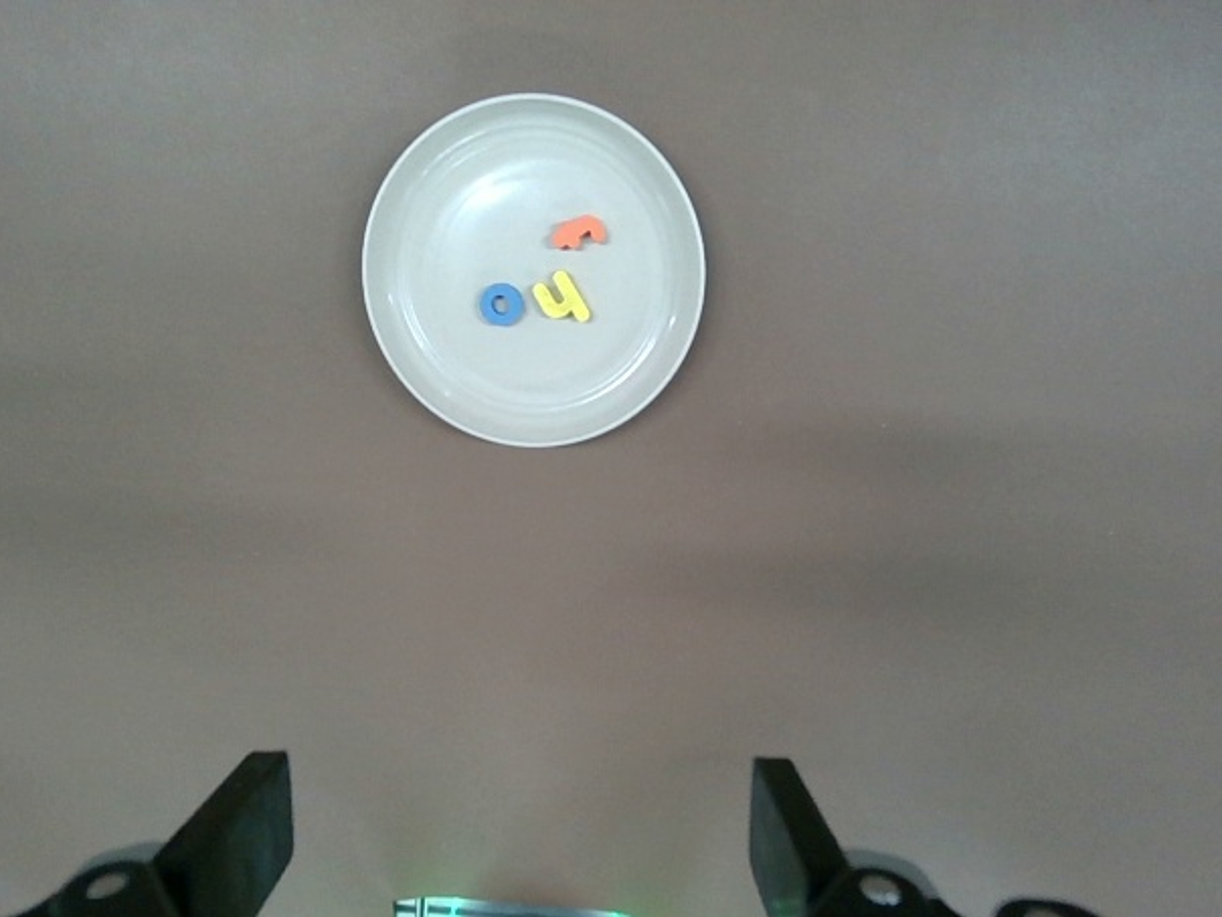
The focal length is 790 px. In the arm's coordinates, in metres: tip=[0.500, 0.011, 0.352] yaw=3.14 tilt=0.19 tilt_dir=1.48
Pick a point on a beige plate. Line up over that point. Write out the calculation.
Beige plate: at (452, 375)
Where the gripper would land: (565, 421)
Offset right in the image ≈ -0.069 m
Offset up in the image ≈ 0.029 m
Image right, in the arm's axes = (cos(yaw), sin(yaw)) = (cos(3.14), sin(3.14)) = (-1.000, 0.002)
Image up, in the arm's axes = (-sin(yaw), cos(yaw)) = (-0.002, -1.000)
Move = offset right * image right + offset up * image up = -0.069 * (-1.000, 0.002) + 0.029 * (-0.002, -1.000) = (0.069, -0.029) m
New position = tip + move = (0.500, 0.011) + (0.069, -0.029) = (0.569, -0.018) m
Length of the move = sqrt(0.069^2 + (-0.029)^2) = 0.075 m
Already lined up (within 0.02 m)? 0.075 >= 0.02, so no
